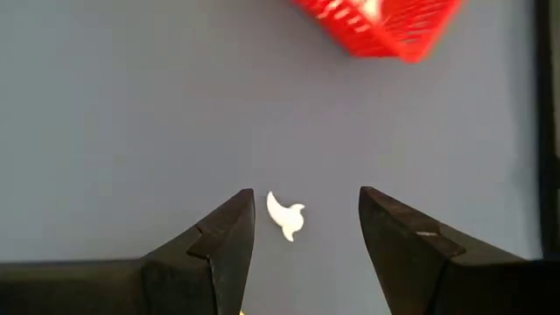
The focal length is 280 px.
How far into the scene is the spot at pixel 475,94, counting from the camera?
23.7 cm.

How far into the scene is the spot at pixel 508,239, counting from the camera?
25.7 cm.

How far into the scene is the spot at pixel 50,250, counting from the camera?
17.2 cm.

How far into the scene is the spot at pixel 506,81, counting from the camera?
24.4 cm.

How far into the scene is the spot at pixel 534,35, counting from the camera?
24.4 cm.

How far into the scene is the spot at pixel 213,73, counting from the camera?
18.7 cm.

